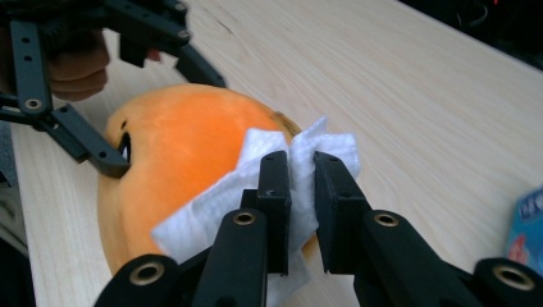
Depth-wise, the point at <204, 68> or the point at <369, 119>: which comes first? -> point at <204, 68>
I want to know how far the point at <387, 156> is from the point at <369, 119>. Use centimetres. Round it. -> 5
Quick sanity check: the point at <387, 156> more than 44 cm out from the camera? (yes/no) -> no
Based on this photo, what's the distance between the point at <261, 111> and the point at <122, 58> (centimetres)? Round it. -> 12
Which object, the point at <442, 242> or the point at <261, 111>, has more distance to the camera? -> point at <442, 242>
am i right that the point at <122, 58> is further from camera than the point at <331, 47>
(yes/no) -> no
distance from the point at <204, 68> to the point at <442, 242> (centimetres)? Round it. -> 21
